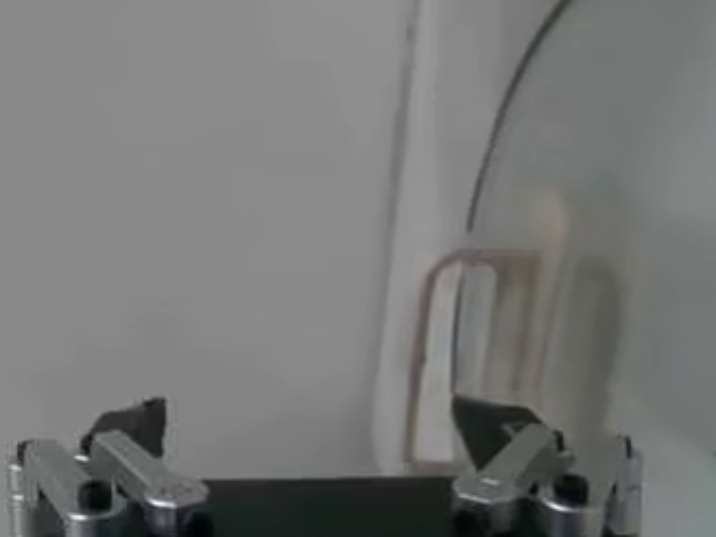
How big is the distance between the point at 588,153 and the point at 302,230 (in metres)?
0.324

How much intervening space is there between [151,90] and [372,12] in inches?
7.05

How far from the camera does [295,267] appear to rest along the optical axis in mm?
585

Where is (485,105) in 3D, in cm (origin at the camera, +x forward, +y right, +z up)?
(39.2, 6.7, 8.7)

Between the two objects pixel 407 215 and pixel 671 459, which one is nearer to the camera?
pixel 671 459

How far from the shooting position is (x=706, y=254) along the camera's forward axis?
218 millimetres

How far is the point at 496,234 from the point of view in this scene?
1.137 ft

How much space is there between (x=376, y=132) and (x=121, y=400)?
0.309 m

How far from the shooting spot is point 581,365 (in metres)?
0.280

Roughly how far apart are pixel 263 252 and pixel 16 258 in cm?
20.2

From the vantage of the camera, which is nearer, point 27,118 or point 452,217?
point 452,217

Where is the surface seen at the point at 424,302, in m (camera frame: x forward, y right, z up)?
(0.483, 0.042, -0.022)

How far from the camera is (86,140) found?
53.8cm

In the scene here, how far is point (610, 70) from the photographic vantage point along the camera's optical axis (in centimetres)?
27.0

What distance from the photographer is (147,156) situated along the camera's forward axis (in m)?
0.548

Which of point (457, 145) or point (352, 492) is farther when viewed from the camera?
point (457, 145)

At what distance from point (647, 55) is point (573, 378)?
12.0 centimetres

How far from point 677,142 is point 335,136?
35.7 centimetres

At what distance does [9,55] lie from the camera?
515 millimetres

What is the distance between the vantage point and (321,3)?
21.09 inches

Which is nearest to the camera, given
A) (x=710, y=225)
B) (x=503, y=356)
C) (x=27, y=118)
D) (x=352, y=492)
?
(x=352, y=492)

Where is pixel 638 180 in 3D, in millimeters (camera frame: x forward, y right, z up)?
(251, 93, 30)

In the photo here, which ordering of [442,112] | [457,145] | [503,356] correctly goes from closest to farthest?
[503,356]
[457,145]
[442,112]
